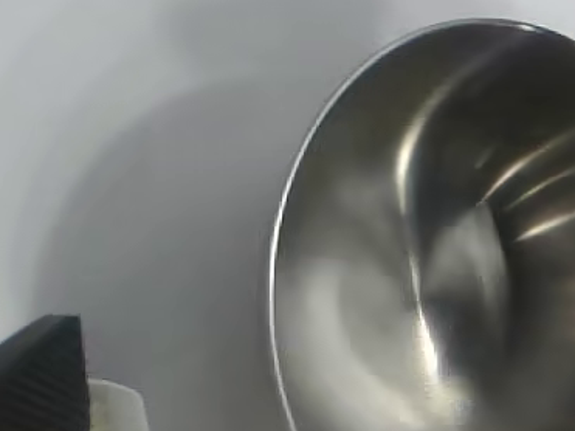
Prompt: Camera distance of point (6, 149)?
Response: 34.2cm

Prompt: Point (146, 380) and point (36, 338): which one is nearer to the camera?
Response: point (36, 338)

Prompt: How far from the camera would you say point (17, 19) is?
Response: 35.1cm

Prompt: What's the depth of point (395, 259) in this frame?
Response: 36.5cm

